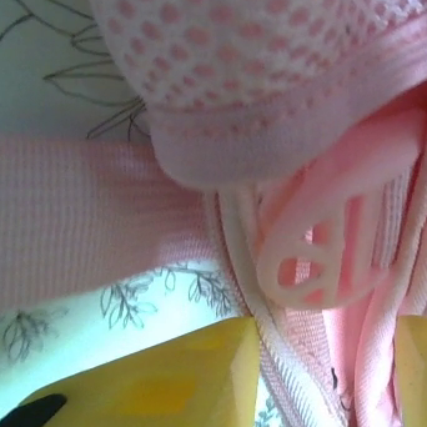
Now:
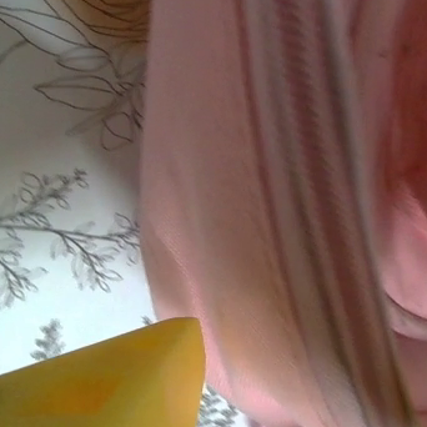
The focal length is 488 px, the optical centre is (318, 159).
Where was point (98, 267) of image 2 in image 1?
[129, 300]
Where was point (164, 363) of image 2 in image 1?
on the gripper
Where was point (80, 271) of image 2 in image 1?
[109, 307]
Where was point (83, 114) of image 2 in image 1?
[105, 110]
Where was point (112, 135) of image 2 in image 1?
[142, 136]
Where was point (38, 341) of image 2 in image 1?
hidden
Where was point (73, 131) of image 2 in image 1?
[94, 133]
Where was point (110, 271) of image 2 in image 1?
[143, 303]
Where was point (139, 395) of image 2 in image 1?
on the gripper
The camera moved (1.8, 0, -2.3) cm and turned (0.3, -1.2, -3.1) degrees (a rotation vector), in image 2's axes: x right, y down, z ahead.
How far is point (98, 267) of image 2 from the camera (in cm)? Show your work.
In image 1: (129, 300)
Lens distortion: small
With the camera's turn undone = (129, 300) rotated by (-0.3, 1.2, 3.1) degrees = (133, 292)
Disparity in x = 133 − 98 = 35 px
Pixels from centre = 133 − 318 = -185 px
Depth = (focal length × move right − pixels from centre × move ahead) / disparity = (488 × 1.8 − (-185) × (-2.3)) / 35 = (878.4 − 425.5) / 35 = 452.9 / 35 = 12.9 cm
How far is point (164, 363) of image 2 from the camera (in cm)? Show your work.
In image 1: it moves with the camera, so can't triangulate
Depth by eye ≈ 7.3 cm
